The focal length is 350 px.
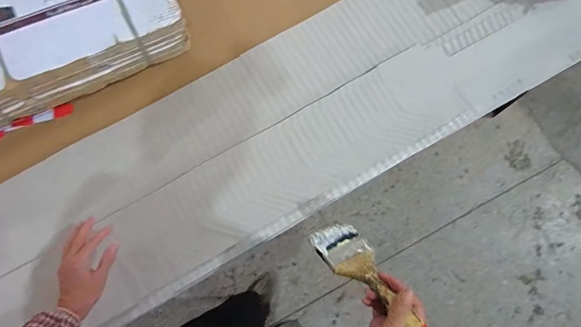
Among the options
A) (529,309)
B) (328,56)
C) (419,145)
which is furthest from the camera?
(529,309)

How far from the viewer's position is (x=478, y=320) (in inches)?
49.50

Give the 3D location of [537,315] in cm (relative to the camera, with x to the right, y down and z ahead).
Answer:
(90.8, 55.8, 126.1)

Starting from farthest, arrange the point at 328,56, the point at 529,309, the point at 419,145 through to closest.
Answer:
the point at 529,309
the point at 328,56
the point at 419,145

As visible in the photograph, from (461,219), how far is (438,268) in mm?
216

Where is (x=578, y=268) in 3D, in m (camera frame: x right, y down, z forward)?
(1.089, 0.396, 1.301)

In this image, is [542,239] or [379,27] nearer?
[379,27]

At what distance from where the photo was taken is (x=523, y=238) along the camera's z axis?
1.34 meters

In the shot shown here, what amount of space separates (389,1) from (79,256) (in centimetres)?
77.6

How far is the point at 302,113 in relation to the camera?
70.5 centimetres

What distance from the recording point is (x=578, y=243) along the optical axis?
1320 millimetres

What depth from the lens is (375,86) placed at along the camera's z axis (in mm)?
711

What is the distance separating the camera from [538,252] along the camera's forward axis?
51.91 inches

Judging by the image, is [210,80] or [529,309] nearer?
[210,80]

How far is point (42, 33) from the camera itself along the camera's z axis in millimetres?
666

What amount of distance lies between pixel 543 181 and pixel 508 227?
260 millimetres

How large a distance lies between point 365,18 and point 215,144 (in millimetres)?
421

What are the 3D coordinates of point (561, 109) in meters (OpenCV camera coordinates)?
(1.126, -0.226, 1.438)

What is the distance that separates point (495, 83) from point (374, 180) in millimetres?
755

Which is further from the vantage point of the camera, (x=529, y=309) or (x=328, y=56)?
(x=529, y=309)

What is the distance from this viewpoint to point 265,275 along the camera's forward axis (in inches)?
51.51

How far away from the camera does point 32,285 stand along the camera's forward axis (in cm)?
64.6

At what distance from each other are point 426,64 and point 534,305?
111.6 centimetres
